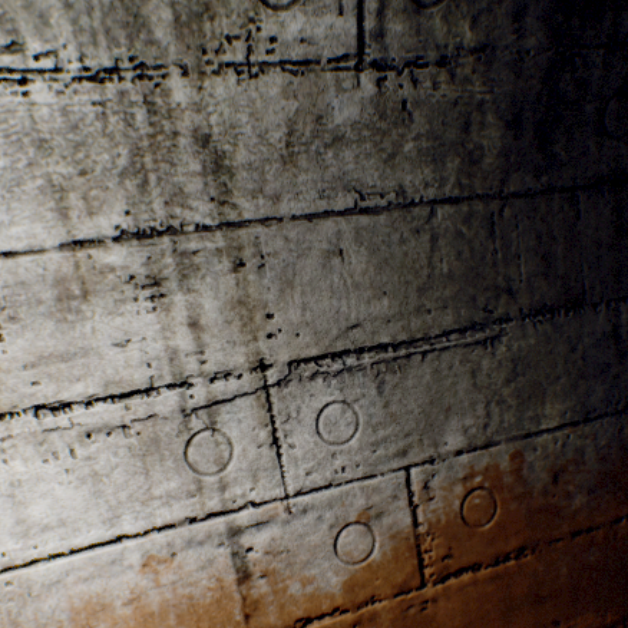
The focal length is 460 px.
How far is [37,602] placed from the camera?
3.14 ft

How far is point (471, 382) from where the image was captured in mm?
1244

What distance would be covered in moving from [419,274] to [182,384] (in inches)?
26.0

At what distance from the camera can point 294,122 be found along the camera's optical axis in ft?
3.64

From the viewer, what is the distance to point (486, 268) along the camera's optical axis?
4.16 ft

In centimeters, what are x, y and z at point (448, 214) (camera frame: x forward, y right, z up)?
(124, 35, 25)

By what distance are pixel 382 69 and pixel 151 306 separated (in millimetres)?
754

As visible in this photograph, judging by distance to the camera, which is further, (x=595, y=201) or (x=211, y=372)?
(x=595, y=201)

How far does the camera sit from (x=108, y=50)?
0.97 m

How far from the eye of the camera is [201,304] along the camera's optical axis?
1082mm

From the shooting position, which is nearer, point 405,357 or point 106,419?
point 106,419

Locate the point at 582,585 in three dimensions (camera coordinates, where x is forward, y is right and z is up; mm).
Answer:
(1299, 818, -826)

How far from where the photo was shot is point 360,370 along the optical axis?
46.1 inches

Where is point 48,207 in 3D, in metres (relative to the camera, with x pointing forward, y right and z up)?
(0.99, -0.56, 0.22)

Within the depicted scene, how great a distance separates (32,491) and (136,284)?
51cm

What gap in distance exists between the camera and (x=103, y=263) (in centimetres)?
103

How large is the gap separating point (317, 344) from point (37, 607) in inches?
34.6

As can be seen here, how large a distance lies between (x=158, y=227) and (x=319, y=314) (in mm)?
420

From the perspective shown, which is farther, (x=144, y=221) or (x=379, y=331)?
(x=379, y=331)

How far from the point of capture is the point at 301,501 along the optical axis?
111cm

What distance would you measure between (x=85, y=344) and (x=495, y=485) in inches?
44.3
